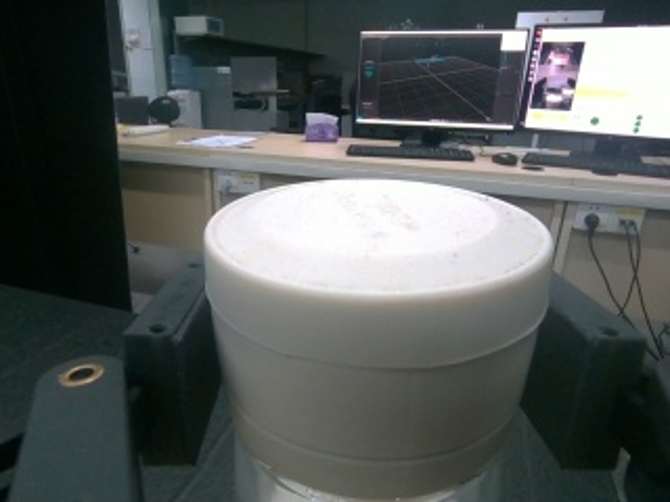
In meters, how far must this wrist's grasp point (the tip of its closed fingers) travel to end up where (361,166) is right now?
1.271

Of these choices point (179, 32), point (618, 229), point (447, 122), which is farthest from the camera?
point (179, 32)

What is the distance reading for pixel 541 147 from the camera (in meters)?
1.525

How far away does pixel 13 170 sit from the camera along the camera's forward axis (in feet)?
4.281

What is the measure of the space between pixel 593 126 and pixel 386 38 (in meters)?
0.707

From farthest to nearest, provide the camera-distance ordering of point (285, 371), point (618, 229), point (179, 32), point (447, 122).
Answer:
1. point (179, 32)
2. point (447, 122)
3. point (618, 229)
4. point (285, 371)

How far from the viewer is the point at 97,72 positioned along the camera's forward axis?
48.10 inches

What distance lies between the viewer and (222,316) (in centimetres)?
6.6

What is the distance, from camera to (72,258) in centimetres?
146.8

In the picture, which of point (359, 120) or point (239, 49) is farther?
point (239, 49)

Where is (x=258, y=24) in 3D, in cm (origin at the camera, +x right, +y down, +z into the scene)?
(-80.1, -237.3, 471.6)

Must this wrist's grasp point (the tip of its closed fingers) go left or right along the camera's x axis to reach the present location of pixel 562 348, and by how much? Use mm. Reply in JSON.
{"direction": "right", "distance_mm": 33}

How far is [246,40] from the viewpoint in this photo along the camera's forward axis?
447.4 cm

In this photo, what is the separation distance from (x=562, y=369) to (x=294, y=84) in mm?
5133

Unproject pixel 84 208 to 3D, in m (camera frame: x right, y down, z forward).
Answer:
(-0.785, -0.134, 1.393)

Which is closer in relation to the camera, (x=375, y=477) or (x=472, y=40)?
(x=375, y=477)

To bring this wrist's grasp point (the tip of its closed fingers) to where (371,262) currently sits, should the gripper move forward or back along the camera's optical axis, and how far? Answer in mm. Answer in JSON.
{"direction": "back", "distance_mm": 51}

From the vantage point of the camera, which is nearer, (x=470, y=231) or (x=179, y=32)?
(x=470, y=231)

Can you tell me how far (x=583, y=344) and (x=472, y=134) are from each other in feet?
5.522

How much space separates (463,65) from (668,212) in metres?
0.726

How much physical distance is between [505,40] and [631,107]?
415mm

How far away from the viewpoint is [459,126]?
5.071 ft

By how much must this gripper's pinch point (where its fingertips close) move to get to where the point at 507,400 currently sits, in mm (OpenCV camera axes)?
(21, 16, -44)

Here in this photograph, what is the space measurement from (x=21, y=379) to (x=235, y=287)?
23.9 centimetres

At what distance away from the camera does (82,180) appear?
1.358m

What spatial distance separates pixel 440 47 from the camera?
1485mm

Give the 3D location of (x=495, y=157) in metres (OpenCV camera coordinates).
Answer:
(0.472, -0.276, 1.366)
